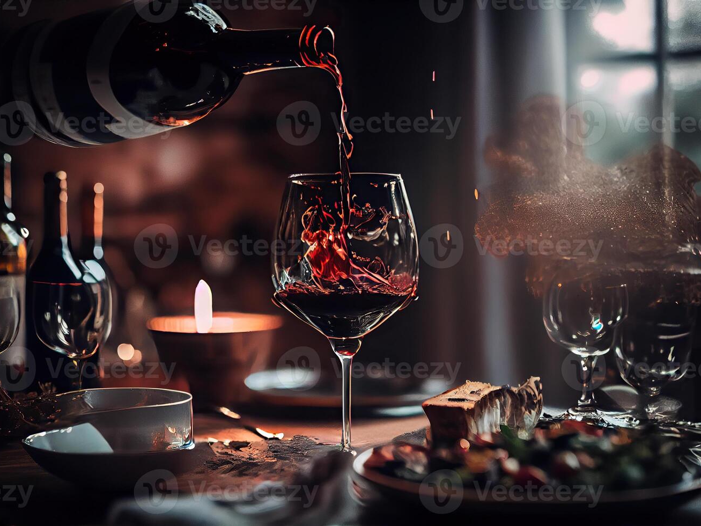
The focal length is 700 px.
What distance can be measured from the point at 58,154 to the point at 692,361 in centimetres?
104

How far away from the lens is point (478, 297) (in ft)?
4.85

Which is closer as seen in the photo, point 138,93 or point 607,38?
point 138,93

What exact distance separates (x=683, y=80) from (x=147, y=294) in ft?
4.23

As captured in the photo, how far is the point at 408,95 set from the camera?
160 centimetres

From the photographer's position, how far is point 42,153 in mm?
1180

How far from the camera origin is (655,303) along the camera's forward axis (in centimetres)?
81

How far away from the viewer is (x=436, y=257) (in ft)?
5.04

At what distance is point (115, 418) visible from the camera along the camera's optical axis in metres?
0.55

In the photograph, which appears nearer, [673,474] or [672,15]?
[673,474]

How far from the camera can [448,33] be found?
151 centimetres

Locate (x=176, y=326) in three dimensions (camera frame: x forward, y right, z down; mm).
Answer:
(838, -211, 76)

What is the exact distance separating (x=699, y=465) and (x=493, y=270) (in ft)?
3.11

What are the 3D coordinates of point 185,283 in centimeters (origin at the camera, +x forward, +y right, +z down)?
(184, -44, 5)

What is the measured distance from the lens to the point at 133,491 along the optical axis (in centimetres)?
48

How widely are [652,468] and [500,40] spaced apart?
1106 millimetres

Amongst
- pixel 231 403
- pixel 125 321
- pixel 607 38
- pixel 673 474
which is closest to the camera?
pixel 673 474

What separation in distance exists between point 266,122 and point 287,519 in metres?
1.49

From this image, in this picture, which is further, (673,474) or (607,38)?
(607,38)

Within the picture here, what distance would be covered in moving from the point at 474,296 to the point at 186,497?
1081 millimetres

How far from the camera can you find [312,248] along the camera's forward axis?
629 mm

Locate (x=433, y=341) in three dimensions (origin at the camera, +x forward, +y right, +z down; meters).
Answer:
(1.57, 0.19, 0.18)

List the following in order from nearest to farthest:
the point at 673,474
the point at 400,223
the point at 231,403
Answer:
the point at 673,474
the point at 400,223
the point at 231,403
